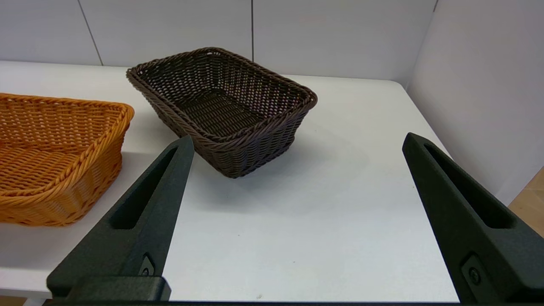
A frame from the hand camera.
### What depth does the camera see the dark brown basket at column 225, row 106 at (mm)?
about 579 millimetres

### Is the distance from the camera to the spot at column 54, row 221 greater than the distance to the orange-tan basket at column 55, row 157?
nope

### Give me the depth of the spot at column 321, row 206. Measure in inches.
about 15.4 inches

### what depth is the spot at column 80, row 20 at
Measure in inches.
about 26.5 inches

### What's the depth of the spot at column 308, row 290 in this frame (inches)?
about 11.8 inches

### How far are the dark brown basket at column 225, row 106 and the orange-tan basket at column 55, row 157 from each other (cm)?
about 32.9 centimetres

